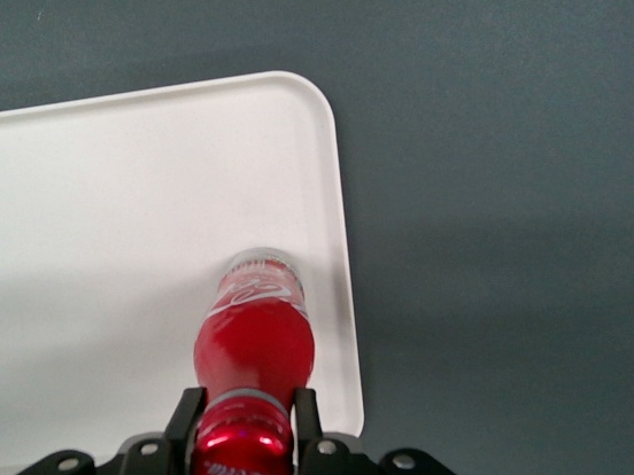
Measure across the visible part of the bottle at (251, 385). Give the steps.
True span ≈ 3.8 cm
Edges: (200, 385), (304, 387)
Apparent span = √((304 - 200)² + (387 - 385)²) = 104 px
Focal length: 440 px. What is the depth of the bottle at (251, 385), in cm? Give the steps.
Distance = focal length · true span / apparent span = 440 · 3.8 / 104 = 16.1 cm
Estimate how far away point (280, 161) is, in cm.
28.0
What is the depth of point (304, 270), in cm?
29.5
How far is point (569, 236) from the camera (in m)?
0.295
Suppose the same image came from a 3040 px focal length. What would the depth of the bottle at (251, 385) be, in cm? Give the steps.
Distance = focal length · true span / apparent span = 3040 · 3.8 / 104 = 111.1 cm
